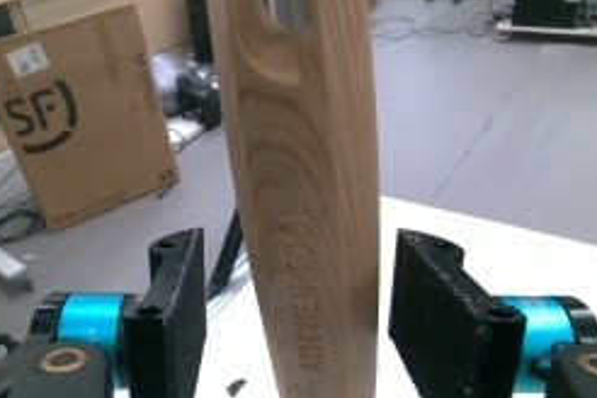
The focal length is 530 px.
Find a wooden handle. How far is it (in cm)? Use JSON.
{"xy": [297, 83], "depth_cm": 8.0}
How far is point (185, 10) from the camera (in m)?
3.121
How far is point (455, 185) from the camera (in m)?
1.837
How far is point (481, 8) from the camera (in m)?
3.334
